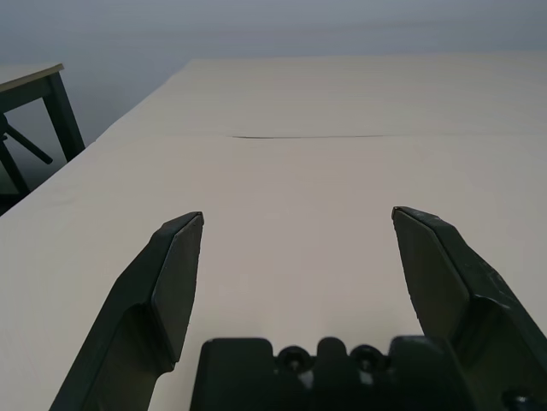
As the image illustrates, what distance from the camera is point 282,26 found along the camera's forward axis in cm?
81.1

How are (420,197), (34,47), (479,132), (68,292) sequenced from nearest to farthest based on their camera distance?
(68,292)
(420,197)
(479,132)
(34,47)

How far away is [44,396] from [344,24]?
2.796 ft

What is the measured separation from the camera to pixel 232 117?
522 mm

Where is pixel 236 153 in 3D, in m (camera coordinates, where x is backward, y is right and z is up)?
(-0.405, -0.045, 0.065)

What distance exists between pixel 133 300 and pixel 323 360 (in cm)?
4.5

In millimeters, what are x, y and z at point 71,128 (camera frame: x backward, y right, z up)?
(-1020, -618, 241)

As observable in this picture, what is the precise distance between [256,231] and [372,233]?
3.56 inches

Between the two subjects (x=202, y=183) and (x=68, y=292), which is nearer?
(x=68, y=292)

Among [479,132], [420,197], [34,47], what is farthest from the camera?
[34,47]

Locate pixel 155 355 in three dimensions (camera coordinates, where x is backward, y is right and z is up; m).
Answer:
(-0.088, -0.031, -0.038)

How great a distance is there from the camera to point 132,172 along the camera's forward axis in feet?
1.216

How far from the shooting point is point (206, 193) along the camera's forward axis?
0.326 meters

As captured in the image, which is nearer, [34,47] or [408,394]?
[408,394]

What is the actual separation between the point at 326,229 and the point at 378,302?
0.079 metres

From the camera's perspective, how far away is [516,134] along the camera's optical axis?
0.428 m

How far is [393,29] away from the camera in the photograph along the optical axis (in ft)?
2.532

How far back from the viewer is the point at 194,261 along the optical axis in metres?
0.114

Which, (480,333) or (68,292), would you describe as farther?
(68,292)

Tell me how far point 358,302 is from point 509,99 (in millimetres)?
520

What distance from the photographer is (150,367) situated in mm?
85

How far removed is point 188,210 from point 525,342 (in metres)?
0.265

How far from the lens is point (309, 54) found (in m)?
0.843
